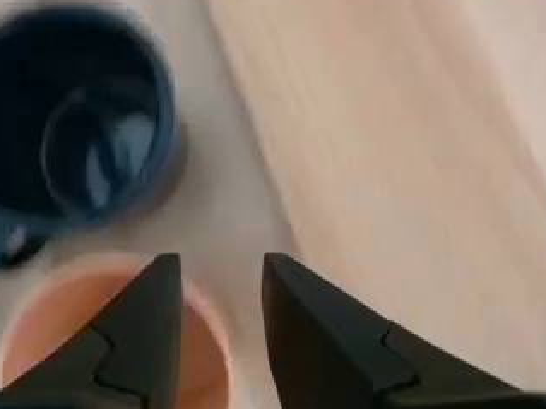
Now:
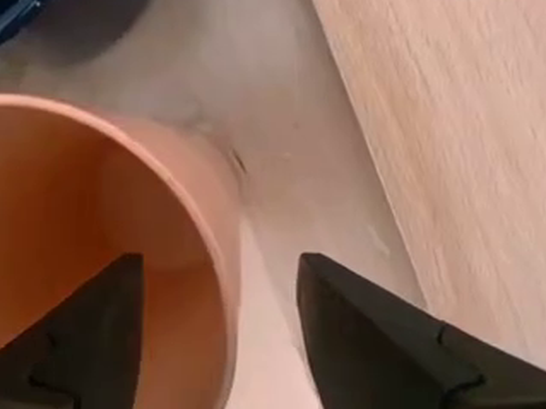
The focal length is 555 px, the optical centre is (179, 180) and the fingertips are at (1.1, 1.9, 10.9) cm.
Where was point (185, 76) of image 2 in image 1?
[196, 241]
